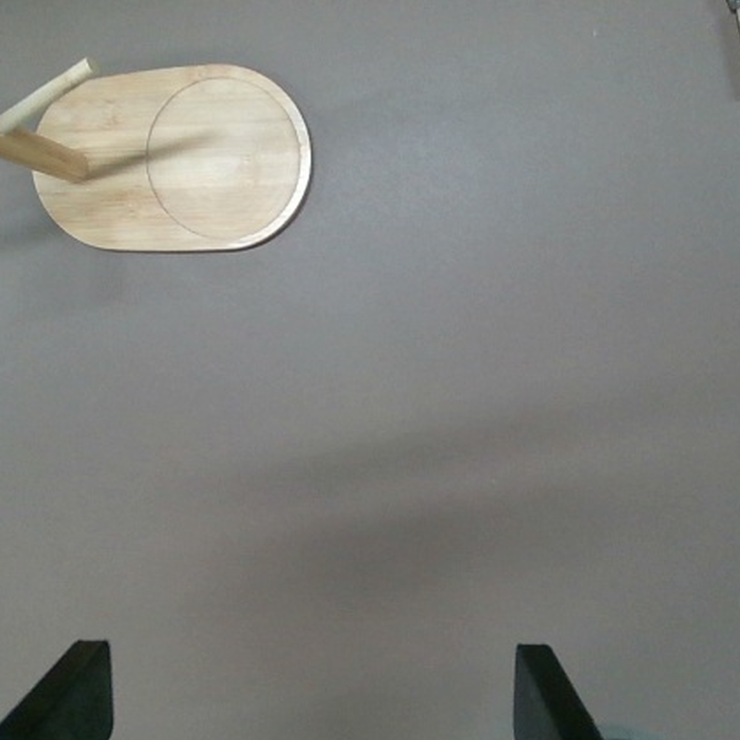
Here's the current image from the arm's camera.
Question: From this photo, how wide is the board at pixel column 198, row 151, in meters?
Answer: 0.173 meters.

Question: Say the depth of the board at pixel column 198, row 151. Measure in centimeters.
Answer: 52.3 centimeters.

